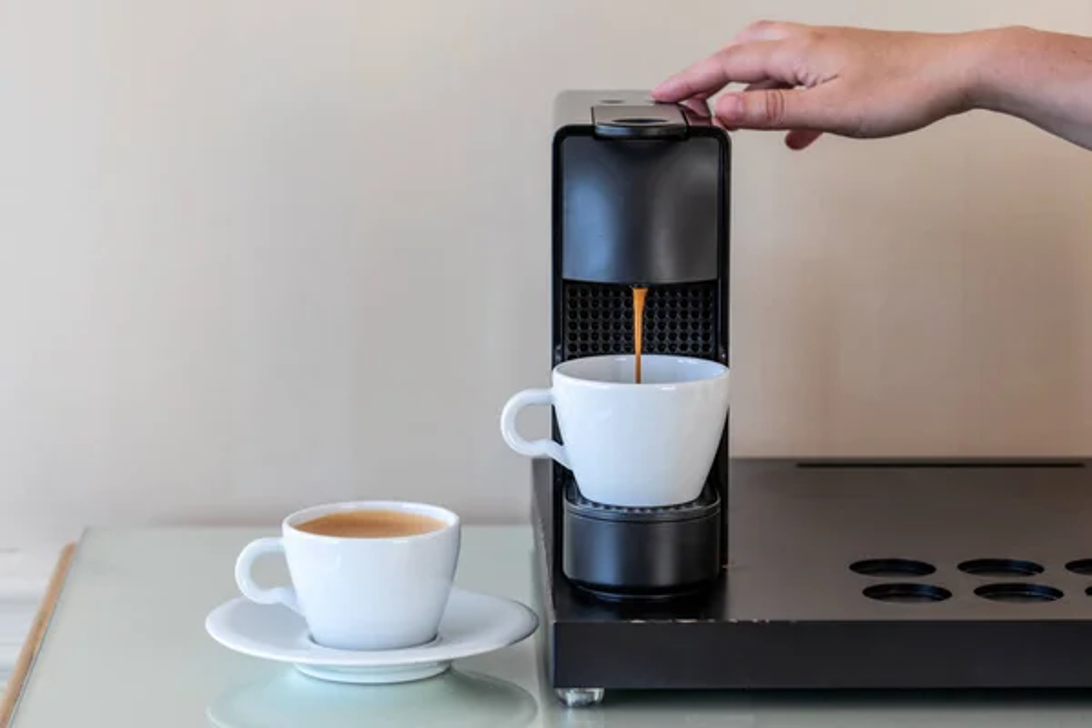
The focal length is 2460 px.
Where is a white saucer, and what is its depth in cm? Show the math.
Pixel: (384, 665)
Endpoints: (217, 639), (537, 625)
Apparent span = sqrt((537 - 217)^2 + (639 - 625)^2) = 320 px
Physical span ≈ 15.8 cm
Depth = focal length * physical span / apparent span = 2460 * 15.8 / 320 = 121.5 cm
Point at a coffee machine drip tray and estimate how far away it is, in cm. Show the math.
Pixel: (641, 546)
Endpoints: (563, 543), (719, 546)
Apparent span = sqrt((719 - 563)^2 + (546 - 543)^2) = 156 px
Physical span ≈ 7.5 cm
Depth = focal length * physical span / apparent span = 2460 * 7.5 / 156 = 118.3 cm
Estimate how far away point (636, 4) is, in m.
1.54
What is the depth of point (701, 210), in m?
1.19
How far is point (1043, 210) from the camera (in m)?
1.58
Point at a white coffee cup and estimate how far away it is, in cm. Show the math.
Pixel: (632, 426)
Endpoints: (501, 424), (723, 428)
Apparent span = sqrt((723 - 501)^2 + (428 - 424)^2) = 222 px
Physical span ≈ 10.6 cm
Depth = focal length * physical span / apparent span = 2460 * 10.6 / 222 = 117.5 cm
